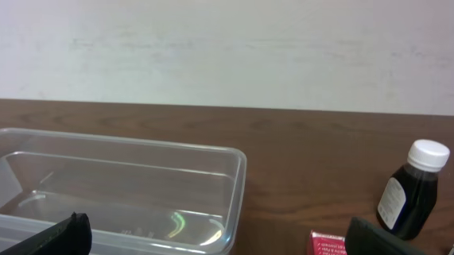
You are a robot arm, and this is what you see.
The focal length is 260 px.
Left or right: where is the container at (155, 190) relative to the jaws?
left
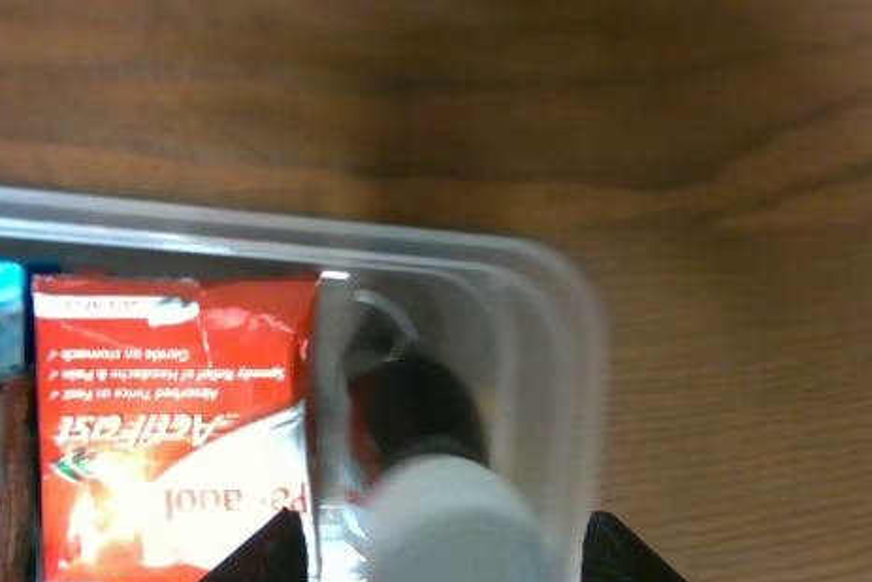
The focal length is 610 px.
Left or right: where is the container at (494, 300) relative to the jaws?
right
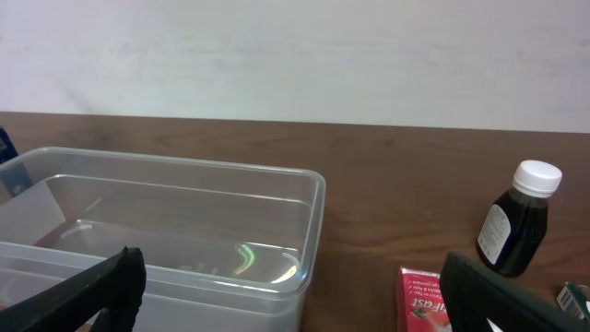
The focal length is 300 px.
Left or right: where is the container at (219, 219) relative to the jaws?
left
